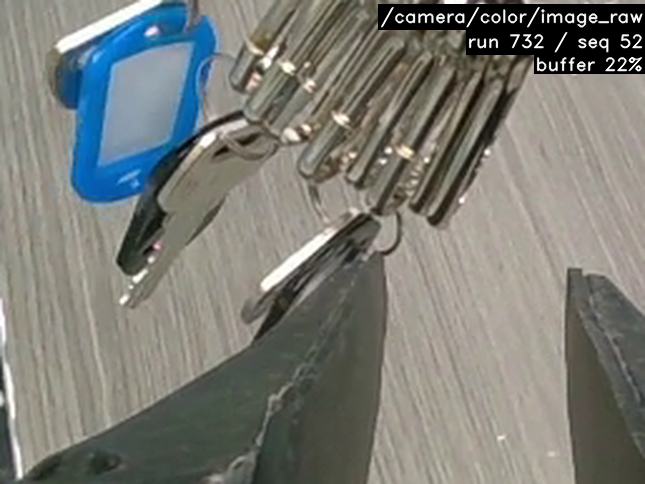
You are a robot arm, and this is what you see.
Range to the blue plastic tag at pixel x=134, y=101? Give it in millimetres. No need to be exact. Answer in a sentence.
The camera depth at the blue plastic tag at pixel x=134, y=101 is 152 mm.
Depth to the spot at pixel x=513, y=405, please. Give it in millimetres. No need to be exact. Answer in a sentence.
From where the picture was taken, the spot at pixel x=513, y=405 is about 397 mm away.
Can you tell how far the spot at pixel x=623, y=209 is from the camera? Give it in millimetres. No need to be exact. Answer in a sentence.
The camera is separated from the spot at pixel x=623, y=209 by 465 mm.
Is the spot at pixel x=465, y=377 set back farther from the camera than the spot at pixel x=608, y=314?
yes
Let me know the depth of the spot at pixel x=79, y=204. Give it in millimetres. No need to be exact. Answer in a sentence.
The camera's distance to the spot at pixel x=79, y=204 comes out to 383 mm.
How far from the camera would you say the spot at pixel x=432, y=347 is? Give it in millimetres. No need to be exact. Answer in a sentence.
From where the picture was taken, the spot at pixel x=432, y=347 is about 399 mm away.
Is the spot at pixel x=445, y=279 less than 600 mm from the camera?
yes
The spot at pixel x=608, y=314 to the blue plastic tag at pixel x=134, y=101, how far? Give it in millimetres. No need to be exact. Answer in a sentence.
The straight-line distance between the spot at pixel x=608, y=314 and the blue plastic tag at pixel x=134, y=101 is 78 mm.
